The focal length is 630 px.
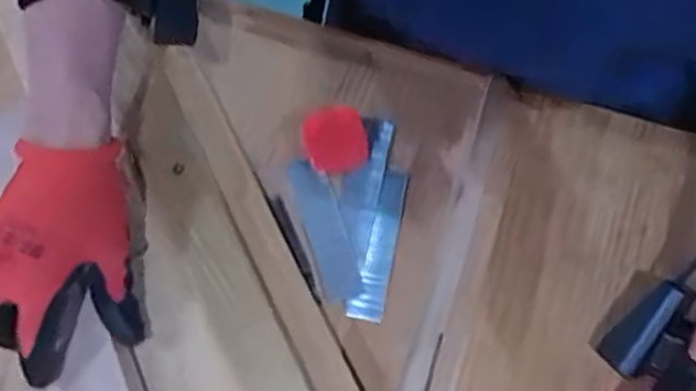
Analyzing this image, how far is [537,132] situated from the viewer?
19.82 inches

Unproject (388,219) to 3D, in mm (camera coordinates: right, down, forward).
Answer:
(31, 19, 484)

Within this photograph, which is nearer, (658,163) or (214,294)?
(214,294)

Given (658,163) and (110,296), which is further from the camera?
(658,163)

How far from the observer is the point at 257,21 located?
0.53 m

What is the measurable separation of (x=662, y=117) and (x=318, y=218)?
29.6 cm

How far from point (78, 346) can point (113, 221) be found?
0.284 ft

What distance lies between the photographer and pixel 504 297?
0.47 m

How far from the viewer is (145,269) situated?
0.45 m

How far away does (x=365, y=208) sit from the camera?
486mm

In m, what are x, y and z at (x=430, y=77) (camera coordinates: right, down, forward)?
(0.068, -0.097, 0.517)

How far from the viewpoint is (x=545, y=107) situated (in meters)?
0.51

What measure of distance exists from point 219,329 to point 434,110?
23.9 centimetres

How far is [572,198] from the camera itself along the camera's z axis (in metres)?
0.49

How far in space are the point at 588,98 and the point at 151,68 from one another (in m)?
0.35

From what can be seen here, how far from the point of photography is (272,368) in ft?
1.39

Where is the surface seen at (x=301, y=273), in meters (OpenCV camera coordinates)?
(-0.034, 0.058, 0.462)

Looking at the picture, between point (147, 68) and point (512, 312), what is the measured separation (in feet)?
1.09

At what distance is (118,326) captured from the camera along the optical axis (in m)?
0.42

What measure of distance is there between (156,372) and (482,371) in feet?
0.75
